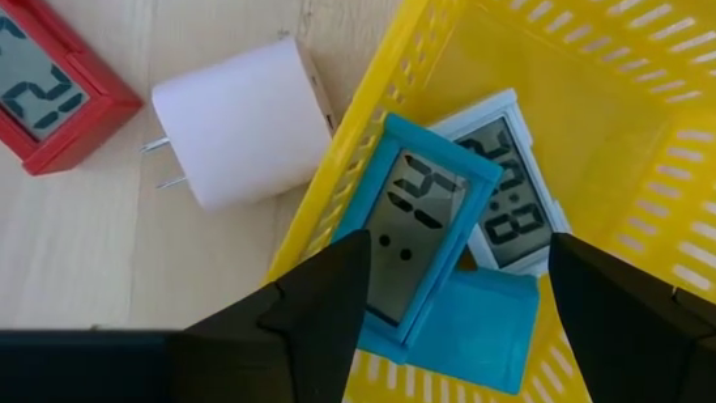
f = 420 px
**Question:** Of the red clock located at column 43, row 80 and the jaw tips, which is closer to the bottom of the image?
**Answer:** the jaw tips

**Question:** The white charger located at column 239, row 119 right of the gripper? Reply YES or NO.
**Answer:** NO

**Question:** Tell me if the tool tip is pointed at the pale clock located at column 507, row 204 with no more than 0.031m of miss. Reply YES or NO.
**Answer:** YES

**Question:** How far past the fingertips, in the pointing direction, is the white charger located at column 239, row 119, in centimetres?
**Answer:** 1.9cm

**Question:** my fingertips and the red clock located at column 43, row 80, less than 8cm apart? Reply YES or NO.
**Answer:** NO

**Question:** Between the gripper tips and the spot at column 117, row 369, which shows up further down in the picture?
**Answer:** the spot at column 117, row 369

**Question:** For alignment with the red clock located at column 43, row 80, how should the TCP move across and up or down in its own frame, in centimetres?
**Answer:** left 12.3cm, then up 3.9cm

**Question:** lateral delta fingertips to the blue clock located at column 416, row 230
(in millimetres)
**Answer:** left 11mm

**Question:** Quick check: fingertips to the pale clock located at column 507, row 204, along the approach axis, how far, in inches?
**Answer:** 1.2in

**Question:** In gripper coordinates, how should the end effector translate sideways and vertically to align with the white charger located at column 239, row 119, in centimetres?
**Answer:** left 6.0cm, then up 3.0cm

